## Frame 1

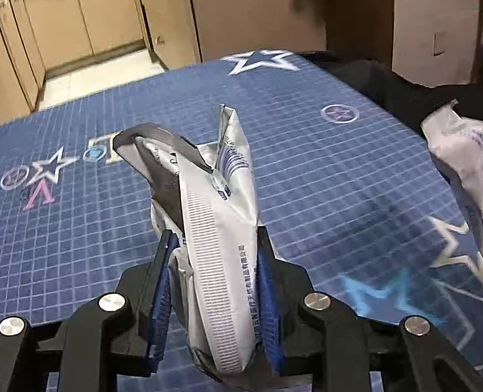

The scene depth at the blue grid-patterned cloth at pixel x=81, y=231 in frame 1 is 263 mm.
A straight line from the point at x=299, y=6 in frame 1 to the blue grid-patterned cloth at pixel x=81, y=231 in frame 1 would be 1106 mm long.
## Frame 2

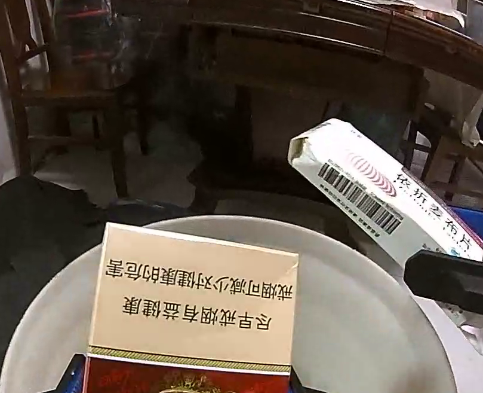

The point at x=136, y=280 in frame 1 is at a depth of 91 mm.
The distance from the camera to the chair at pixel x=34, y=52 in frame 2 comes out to 1135 mm.
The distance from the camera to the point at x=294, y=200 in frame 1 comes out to 269 mm.
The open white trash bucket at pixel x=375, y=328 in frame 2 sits 233 mm from the camera.
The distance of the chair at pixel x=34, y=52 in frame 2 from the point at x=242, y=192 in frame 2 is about 926 mm.
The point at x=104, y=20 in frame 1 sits 2039 mm from the camera.
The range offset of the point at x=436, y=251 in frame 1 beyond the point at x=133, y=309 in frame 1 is 135 mm.
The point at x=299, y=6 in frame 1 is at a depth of 1046 mm.
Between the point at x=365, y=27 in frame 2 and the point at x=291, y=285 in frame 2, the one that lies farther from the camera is the point at x=365, y=27 in frame 2.
